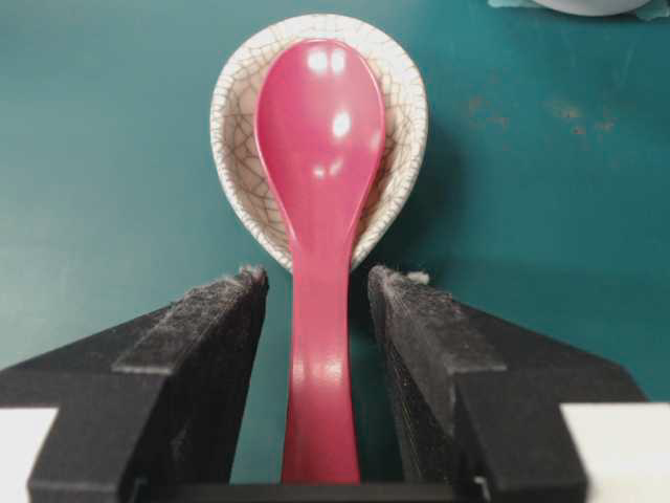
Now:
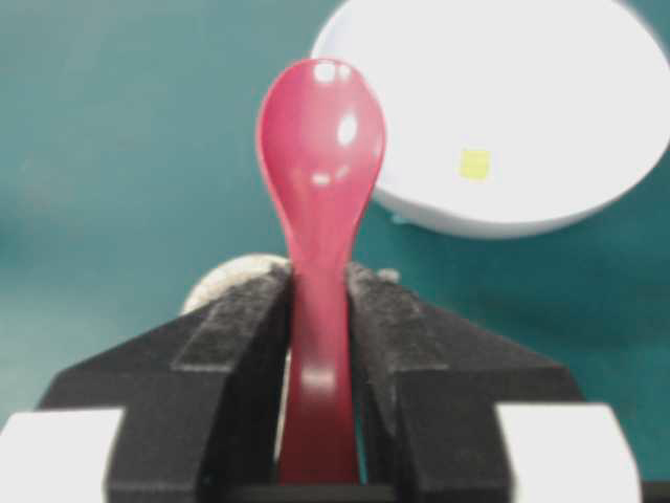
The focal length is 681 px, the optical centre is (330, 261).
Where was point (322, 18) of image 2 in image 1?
out of view
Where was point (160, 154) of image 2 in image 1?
out of view
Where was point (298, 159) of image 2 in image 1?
moved
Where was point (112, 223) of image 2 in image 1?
[126, 0]
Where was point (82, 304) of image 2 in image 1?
[85, 91]
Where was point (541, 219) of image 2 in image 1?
out of view
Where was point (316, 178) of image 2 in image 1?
moved
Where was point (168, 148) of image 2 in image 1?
out of view
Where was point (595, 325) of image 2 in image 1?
out of view
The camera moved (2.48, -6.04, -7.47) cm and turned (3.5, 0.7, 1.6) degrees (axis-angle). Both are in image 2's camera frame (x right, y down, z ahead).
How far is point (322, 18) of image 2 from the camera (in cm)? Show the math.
In image 1: out of view, so can't triangulate
Depth by eye ≈ 40.9 cm
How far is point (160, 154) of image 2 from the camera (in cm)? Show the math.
In image 1: out of view, so can't triangulate
Depth by eye ≈ 35.3 cm
